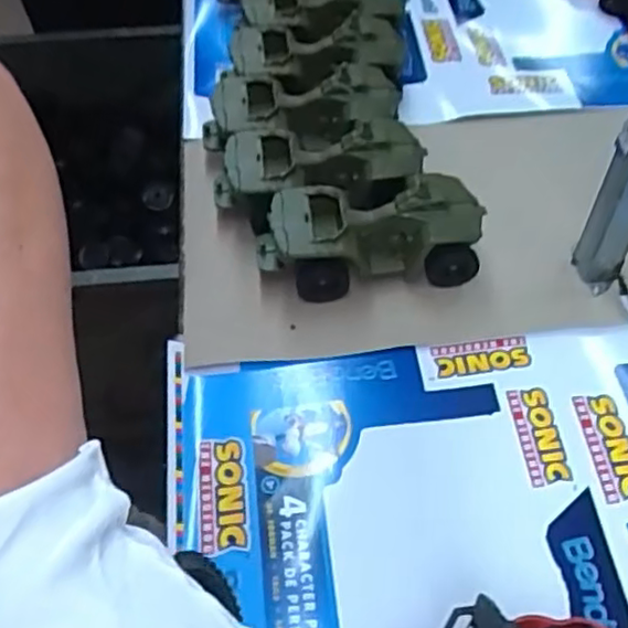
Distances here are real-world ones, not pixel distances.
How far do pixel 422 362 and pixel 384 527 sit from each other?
0.139 meters

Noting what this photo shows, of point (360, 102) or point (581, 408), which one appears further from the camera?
point (360, 102)

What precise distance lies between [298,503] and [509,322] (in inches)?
9.91

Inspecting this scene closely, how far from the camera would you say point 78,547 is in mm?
223

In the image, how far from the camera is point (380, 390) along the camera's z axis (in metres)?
0.585

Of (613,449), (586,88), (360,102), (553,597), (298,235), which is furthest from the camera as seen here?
(586,88)

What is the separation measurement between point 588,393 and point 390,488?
179 millimetres

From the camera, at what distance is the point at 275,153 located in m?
0.663

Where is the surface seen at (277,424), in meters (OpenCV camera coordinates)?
(-0.028, 0.086, 0.568)

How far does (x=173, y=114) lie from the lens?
1020 millimetres

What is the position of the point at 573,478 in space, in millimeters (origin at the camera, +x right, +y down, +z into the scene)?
(191, 121, 533)

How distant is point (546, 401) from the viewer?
56.8 centimetres

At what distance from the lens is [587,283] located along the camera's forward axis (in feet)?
2.107

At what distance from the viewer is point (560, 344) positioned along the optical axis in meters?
0.600

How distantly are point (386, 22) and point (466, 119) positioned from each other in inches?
5.09

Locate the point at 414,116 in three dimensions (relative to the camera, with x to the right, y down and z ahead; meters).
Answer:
(0.106, -0.208, 0.767)

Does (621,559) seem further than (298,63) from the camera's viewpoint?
No

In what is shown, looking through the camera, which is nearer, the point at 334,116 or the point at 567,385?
the point at 567,385

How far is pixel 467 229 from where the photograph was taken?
60.1 cm

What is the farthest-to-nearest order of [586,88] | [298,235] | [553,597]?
[586,88], [298,235], [553,597]

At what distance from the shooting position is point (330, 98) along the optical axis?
686mm

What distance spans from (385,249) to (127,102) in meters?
0.603

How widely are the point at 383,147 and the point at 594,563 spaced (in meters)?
0.375
